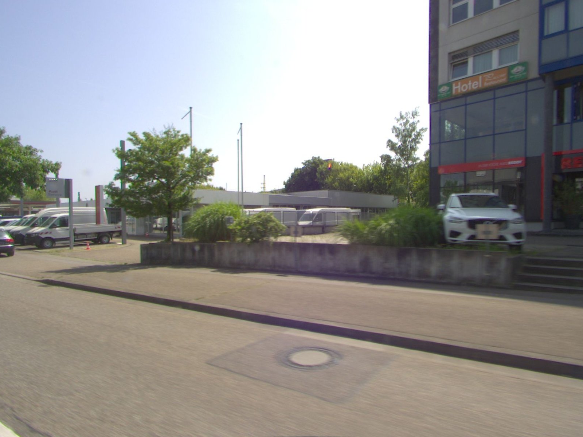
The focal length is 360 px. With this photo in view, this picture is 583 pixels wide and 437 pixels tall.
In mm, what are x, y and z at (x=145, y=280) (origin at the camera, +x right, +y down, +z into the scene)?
(-3837, 1579, 9624)

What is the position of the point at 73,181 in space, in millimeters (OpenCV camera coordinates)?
(-14141, -2276, 23999)

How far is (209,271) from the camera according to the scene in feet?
37.4

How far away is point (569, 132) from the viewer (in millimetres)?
16269

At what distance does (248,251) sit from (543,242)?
11.6 meters

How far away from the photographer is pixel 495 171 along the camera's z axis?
18730 millimetres

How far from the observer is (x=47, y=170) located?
1031 inches

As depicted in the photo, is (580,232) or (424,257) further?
(580,232)

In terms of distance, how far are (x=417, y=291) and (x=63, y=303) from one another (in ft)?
23.7

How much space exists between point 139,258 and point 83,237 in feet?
38.0

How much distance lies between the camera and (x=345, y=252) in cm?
969

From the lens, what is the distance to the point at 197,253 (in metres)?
13.2

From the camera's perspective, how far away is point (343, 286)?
26.7ft

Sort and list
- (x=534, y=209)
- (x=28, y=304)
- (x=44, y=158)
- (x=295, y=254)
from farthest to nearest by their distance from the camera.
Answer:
(x=44, y=158), (x=534, y=209), (x=295, y=254), (x=28, y=304)

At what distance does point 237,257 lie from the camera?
39.5ft

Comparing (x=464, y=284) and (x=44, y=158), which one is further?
(x=44, y=158)

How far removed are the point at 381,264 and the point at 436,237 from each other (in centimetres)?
188

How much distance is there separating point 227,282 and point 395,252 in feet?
14.0

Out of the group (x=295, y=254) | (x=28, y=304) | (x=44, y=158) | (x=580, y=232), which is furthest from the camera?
(x=44, y=158)

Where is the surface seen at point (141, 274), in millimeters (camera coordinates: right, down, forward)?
(-4470, 1600, 10868)

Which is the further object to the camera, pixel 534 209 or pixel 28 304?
pixel 534 209

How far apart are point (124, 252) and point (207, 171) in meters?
9.40

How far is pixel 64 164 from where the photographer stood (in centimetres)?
2684
